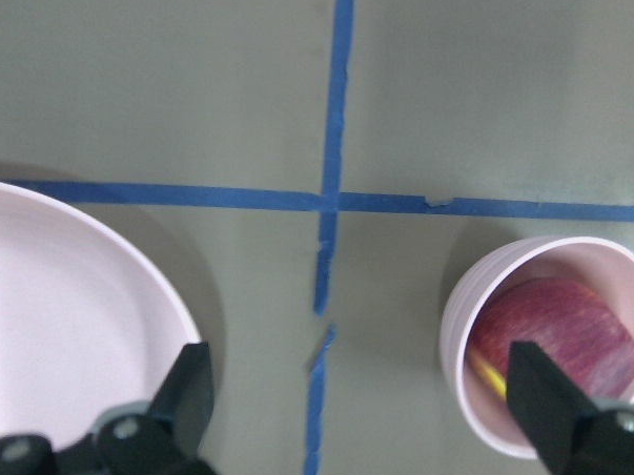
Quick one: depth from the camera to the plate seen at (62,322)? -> Roughly 0.235m.
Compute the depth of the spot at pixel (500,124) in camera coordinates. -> I'd estimate 0.265m.
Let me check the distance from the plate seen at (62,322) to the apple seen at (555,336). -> roughly 0.239m
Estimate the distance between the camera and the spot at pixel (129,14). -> I'd estimate 0.214m.
